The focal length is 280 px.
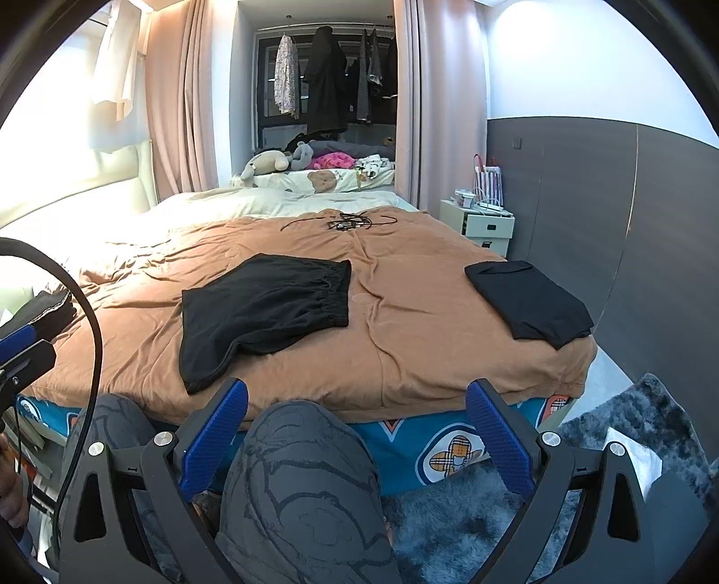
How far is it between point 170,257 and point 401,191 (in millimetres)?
1494

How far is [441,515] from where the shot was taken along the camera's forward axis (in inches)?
20.63

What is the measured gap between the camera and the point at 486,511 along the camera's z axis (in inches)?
19.81

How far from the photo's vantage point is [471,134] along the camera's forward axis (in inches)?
63.77

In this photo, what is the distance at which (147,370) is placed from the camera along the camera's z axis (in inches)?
14.43

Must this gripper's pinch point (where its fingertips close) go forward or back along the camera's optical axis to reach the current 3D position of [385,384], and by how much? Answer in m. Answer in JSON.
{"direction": "forward", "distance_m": 0.259}

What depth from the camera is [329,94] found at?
173.8cm

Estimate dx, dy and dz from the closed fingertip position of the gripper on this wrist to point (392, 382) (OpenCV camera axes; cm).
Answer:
(5.1, 7.9, 26.0)

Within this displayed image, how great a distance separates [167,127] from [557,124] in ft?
8.515

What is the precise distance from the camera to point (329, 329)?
19.02 inches

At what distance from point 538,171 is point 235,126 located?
7.153 feet

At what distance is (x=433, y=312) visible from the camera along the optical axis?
0.540 metres

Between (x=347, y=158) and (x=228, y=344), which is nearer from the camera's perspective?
(x=228, y=344)

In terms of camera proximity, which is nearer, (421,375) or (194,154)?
(421,375)

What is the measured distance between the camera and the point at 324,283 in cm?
59.7

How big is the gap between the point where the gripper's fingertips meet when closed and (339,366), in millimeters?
285

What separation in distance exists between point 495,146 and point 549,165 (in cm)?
57.9

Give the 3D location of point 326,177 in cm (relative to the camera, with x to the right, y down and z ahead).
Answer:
(-20.4, -84.2, 181.7)

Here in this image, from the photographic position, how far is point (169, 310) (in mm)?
551

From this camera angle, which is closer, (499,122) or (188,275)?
(188,275)

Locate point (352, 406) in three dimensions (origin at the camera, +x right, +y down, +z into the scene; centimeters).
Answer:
(-0.5, 15.3, 39.2)

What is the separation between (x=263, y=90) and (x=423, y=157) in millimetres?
1847

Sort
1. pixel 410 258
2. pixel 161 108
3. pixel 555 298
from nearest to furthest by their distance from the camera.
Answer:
pixel 555 298, pixel 410 258, pixel 161 108

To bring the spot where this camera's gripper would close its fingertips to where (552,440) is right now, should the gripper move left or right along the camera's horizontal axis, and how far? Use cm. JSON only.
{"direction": "right", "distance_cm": 6.1}

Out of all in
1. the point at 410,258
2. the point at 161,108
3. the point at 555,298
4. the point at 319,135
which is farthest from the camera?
the point at 319,135

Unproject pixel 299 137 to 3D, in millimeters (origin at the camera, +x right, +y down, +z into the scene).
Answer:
(-504, -1458, 2216)

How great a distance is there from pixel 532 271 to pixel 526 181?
3.961ft
